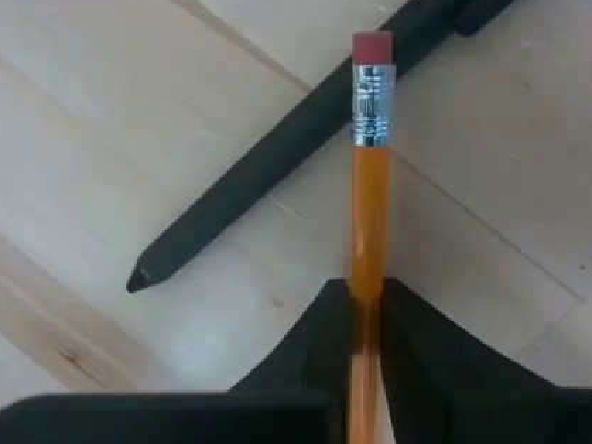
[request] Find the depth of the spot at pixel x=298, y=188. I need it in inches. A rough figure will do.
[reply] 4 inches
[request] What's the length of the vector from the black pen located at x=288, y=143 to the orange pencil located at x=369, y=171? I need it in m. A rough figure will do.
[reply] 0.02 metres
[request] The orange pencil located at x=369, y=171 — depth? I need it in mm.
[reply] 87 millimetres
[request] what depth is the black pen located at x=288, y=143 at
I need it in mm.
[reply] 99 millimetres
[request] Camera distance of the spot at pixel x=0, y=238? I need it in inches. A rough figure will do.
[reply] 6 inches
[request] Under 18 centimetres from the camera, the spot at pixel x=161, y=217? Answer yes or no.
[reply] yes
